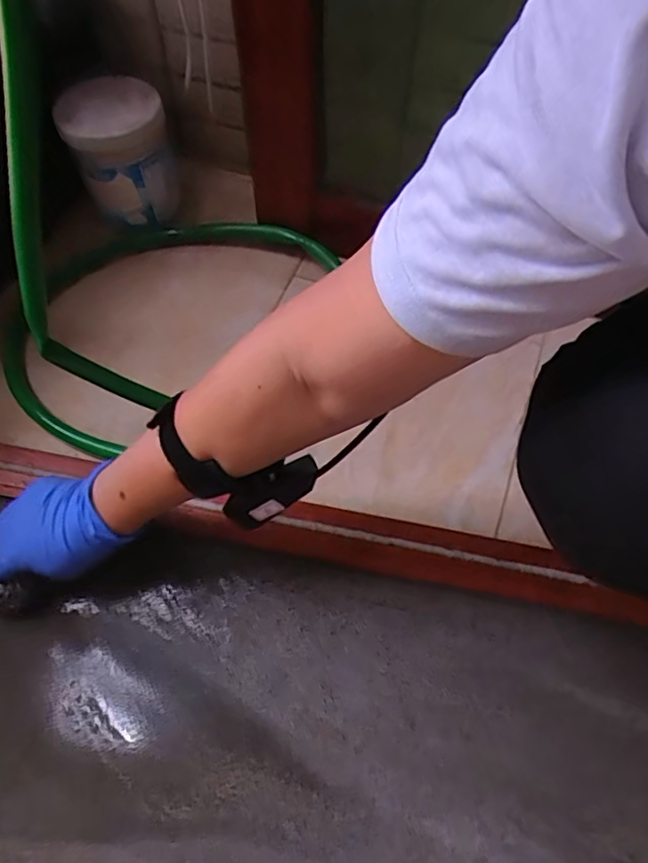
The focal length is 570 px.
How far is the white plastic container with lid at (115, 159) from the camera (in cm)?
70.9
